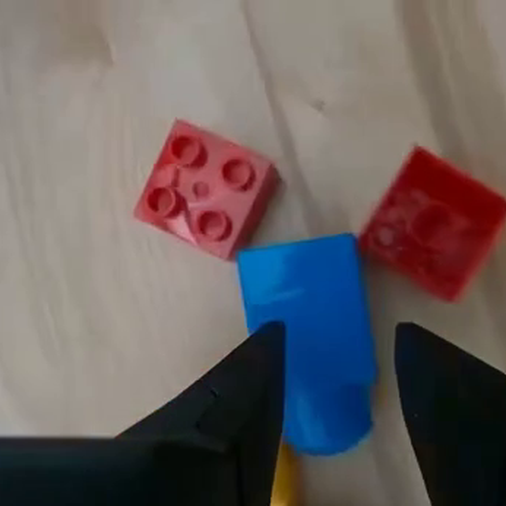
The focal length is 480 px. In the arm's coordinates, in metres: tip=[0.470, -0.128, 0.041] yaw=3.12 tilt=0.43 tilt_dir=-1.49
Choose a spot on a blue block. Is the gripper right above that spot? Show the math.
Blue block: at (306, 340)
Going straight down, the gripper lands at: (339, 345)
Error right in the picture ≈ -0.009 m
Error up in the picture ≈ 0.001 m
Picture right, in the arm's axes = (cos(yaw), sin(yaw)) = (cos(3.12), sin(3.12)) = (-1.000, 0.022)
Picture up, in the arm's axes = (-sin(yaw), cos(yaw)) = (-0.022, -1.000)
Move = error right × picture right + error up × picture up = -0.009 × (-1.000, 0.022) + 0.001 × (-0.022, -1.000) = (0.009, -0.001) m
New position = tip + move = (0.470, -0.128) + (0.009, -0.001) = (0.479, -0.129) m
Length of the move = √(0.009² + (-0.001)²) = 0.009 m
Lined up (within 0.02 m)? 0.009 < 0.02, so yes
